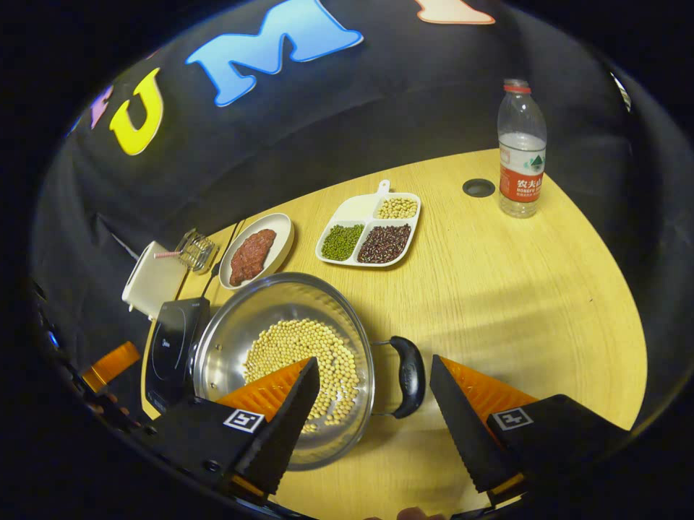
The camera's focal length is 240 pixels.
Depth reading at the spot at pixel 431,96, in centimeters? No need to be exact. Leave out the unit. 31
How much greater is the camera distance to the spot at pixel 547,221 than to the spot at pixel 473,378, in centimeters? No need to be exact. Leave out the unit. 13
Report the depth value at the spot at pixel 228,185. (Unit: centimeters) No need to be exact. Leave out the unit. 55
For the spot at pixel 263,110 and the spot at pixel 530,281, which is farther from the camera? spot at pixel 263,110
